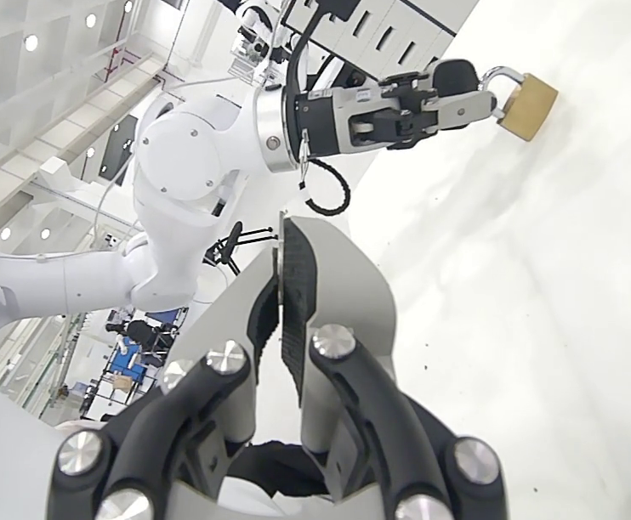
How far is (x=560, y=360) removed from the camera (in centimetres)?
25.3

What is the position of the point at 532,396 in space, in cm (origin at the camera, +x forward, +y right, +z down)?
(26.0, 12.9, 8.1)

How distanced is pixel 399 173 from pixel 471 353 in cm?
29.5

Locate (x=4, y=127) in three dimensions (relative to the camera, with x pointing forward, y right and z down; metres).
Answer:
(4.099, -3.531, -1.535)

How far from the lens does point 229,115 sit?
331 millimetres

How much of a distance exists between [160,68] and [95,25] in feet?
3.264

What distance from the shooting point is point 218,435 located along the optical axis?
0.083 metres

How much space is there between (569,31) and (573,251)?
0.685 ft

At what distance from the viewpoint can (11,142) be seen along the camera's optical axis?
4.328 metres

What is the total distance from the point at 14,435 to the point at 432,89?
1.584ft

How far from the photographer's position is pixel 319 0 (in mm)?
287

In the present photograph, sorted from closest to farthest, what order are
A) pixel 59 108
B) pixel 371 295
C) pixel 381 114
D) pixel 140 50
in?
1. pixel 371 295
2. pixel 381 114
3. pixel 59 108
4. pixel 140 50

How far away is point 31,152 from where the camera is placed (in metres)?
4.520

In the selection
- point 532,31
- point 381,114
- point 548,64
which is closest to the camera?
point 381,114

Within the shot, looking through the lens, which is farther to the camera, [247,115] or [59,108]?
[59,108]

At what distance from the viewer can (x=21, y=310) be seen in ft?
1.497

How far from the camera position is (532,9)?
416 mm

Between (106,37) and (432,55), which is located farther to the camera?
(106,37)

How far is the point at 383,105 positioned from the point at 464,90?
6.9cm

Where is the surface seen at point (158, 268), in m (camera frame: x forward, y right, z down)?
(0.453, -0.178, 0.009)

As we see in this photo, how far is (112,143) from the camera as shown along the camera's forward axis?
17.084ft

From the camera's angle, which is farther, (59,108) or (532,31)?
(59,108)

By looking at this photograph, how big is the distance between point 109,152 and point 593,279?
594.8cm
